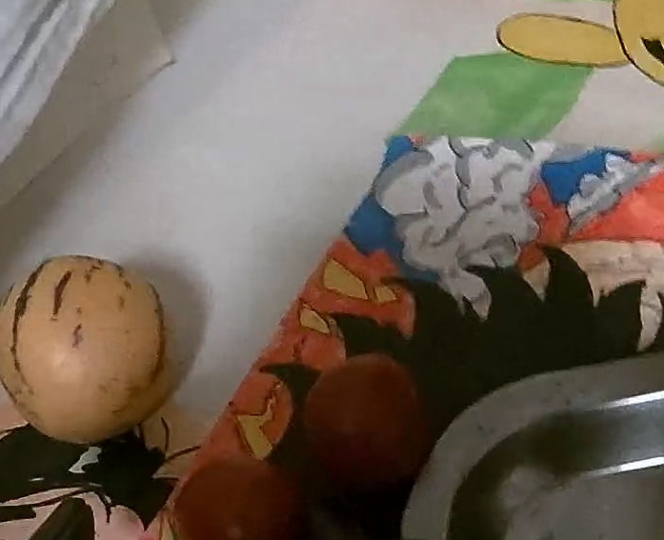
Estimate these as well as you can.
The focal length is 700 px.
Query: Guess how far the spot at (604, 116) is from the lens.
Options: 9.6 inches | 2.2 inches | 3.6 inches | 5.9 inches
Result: 9.6 inches
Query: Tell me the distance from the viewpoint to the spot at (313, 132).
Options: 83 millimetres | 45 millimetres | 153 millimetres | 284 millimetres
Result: 284 millimetres
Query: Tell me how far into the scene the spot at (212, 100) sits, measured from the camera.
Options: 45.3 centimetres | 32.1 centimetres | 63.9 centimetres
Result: 32.1 centimetres
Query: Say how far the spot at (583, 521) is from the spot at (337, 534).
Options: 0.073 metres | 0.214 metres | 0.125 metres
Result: 0.073 metres
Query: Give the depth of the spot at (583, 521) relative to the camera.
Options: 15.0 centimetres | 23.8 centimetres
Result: 15.0 centimetres
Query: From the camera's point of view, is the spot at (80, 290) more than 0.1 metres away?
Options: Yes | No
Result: Yes
